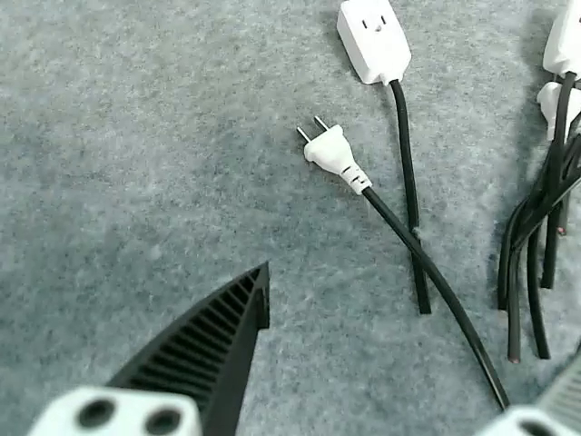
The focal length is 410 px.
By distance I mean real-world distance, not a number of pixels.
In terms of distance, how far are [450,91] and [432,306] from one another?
0.130 meters

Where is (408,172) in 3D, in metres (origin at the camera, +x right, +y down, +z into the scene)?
(0.064, -0.025, 0.220)

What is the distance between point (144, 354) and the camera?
0.090m

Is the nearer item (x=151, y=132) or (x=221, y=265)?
(x=221, y=265)

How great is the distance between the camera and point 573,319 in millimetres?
200

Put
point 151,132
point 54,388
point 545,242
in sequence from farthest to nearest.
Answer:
point 151,132 > point 545,242 > point 54,388

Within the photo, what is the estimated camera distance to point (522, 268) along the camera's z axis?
209 mm

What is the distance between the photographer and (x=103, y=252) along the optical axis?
20.8 centimetres

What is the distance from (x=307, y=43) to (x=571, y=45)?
0.506ft

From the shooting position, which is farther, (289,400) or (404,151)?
(404,151)

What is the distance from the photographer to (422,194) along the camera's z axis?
0.222m

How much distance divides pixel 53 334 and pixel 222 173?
114mm

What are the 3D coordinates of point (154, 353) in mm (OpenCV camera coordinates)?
(-29, 30, 90)

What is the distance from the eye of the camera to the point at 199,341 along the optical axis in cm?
9.6

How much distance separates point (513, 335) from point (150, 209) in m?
0.185

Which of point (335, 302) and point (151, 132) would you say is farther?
point (151, 132)

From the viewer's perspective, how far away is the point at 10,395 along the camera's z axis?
7.27 inches

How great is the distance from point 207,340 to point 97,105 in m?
0.193

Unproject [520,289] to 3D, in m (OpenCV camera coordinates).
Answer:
(0.115, 0.035, 0.205)

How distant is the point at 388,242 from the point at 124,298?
0.135 meters

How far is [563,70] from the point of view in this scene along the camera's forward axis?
0.776 ft

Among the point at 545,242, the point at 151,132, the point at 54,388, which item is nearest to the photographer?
the point at 54,388

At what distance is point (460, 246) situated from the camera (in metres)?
0.212
